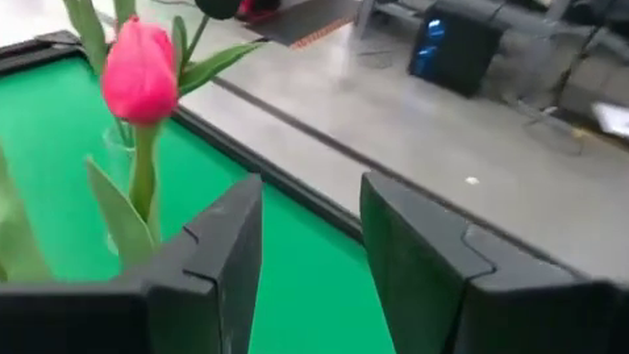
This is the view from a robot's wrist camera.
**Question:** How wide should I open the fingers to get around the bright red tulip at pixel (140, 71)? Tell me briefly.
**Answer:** For the bright red tulip at pixel (140, 71), the width is 0.030 meters.

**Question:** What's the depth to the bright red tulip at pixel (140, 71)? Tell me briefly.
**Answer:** The bright red tulip at pixel (140, 71) is at a depth of 0.173 meters.

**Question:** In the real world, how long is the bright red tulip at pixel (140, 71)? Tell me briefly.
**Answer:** Taking its longest dimension, the bright red tulip at pixel (140, 71) measures about 0.043 meters.

